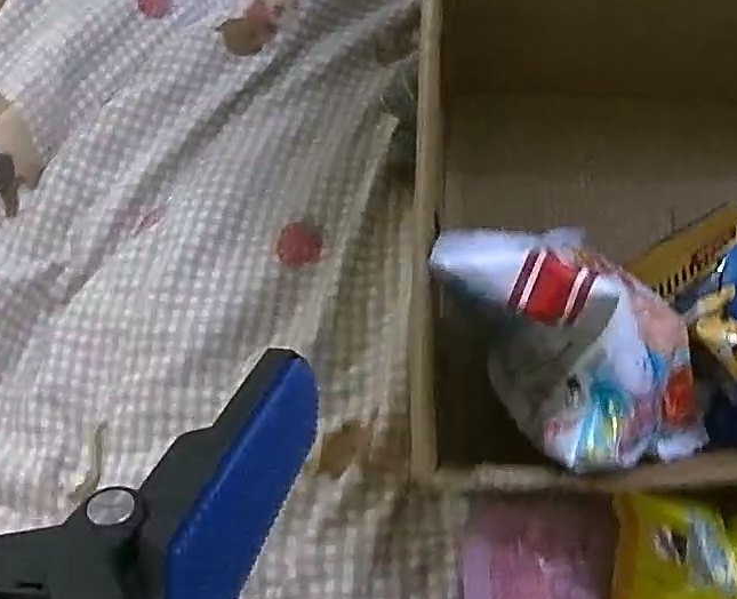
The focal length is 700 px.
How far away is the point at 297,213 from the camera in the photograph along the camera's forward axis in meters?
0.340

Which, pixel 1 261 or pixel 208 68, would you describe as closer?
pixel 1 261

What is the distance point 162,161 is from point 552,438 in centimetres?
24.8

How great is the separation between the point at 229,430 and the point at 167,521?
2.0cm

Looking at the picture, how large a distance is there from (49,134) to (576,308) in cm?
29.4

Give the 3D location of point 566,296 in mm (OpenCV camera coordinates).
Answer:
(58, 0, 203)

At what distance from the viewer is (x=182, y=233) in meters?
0.334

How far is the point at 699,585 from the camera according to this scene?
0.189 metres

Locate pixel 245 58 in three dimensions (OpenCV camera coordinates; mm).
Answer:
(-74, -130, 377)

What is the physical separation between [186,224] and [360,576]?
0.594ft

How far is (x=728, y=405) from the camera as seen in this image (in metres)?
0.251

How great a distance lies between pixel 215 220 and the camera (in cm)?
33.6

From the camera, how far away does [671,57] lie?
274 millimetres

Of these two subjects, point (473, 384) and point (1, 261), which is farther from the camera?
point (1, 261)

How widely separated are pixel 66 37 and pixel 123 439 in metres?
0.220

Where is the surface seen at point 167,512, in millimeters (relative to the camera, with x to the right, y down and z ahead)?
(-26, 27, 83)

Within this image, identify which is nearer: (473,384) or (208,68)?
(473,384)

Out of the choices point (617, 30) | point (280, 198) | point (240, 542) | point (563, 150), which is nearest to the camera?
point (240, 542)

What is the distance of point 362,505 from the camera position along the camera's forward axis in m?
0.263

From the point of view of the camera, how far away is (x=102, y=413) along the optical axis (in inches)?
11.84

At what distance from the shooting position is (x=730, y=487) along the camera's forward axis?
0.210m

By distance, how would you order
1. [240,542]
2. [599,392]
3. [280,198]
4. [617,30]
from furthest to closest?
1. [280,198]
2. [617,30]
3. [599,392]
4. [240,542]

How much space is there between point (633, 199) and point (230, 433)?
0.257 metres
